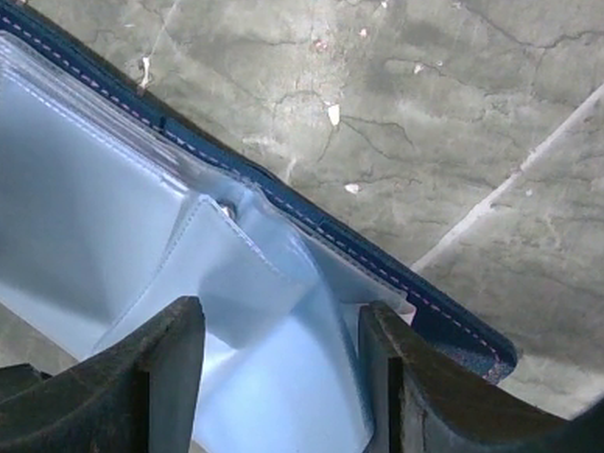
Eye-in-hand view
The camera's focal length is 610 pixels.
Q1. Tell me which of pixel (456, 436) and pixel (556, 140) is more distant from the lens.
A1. pixel (556, 140)

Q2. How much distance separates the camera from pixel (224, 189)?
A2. 5.7 inches

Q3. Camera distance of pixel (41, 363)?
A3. 9.4 inches

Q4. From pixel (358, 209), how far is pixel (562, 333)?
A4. 2.1 inches

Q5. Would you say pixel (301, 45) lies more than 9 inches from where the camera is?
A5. no

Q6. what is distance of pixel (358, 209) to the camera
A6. 5.6 inches

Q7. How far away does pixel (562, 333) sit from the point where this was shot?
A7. 5.4 inches

